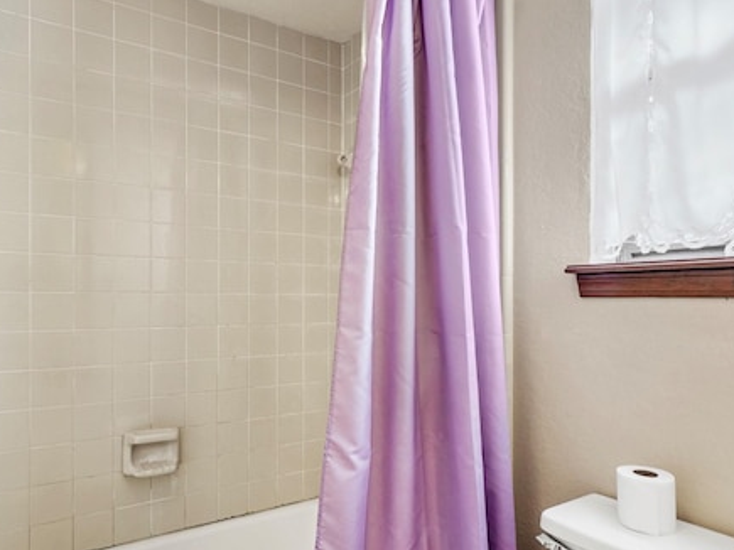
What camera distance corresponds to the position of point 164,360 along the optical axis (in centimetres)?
173

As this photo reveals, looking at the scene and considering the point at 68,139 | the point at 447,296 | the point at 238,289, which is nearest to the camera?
the point at 447,296

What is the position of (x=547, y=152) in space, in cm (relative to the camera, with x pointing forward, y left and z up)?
(135, -42, 29)

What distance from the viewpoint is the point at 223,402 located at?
1.86 m

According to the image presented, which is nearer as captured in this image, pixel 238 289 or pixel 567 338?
pixel 567 338

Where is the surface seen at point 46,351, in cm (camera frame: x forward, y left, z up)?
(153, 90, -22)

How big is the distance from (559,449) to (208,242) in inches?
46.8

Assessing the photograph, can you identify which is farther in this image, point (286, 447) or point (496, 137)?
point (286, 447)

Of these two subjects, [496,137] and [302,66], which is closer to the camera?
[496,137]

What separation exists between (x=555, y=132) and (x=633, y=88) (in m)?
0.19

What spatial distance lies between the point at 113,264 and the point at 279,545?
1098mm

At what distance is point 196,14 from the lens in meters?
1.80

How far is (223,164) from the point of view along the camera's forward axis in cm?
185

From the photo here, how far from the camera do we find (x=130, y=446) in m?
1.64

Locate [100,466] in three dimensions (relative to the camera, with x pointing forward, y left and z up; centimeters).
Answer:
(162, 79, -56)

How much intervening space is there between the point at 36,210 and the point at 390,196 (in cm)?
101

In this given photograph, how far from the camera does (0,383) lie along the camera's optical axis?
1.46m

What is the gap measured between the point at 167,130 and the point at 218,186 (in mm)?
236

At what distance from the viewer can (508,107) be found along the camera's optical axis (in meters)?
1.42

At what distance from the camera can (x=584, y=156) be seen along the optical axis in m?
1.28

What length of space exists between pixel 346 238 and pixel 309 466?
120 cm

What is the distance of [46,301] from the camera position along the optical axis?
60.0 inches

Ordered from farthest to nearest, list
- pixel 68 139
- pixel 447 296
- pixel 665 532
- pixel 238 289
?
1. pixel 238 289
2. pixel 68 139
3. pixel 447 296
4. pixel 665 532
